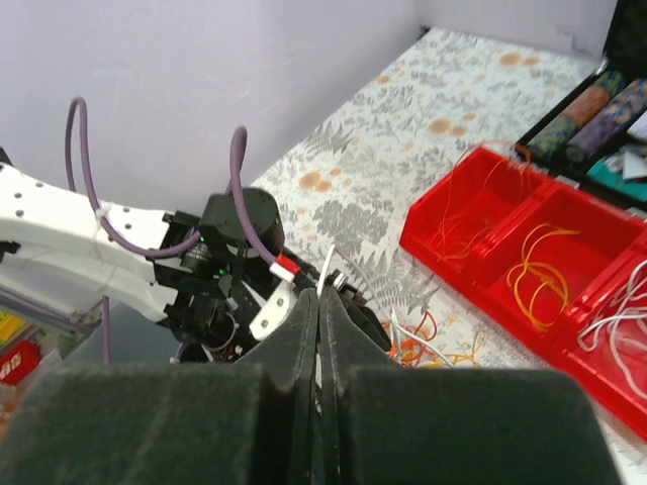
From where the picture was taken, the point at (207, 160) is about 83.4 centimetres away.
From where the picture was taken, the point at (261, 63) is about 79.1 centimetres away.
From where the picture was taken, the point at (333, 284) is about 34.7 centimetres away.
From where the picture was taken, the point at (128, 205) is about 78.8 centimetres away.
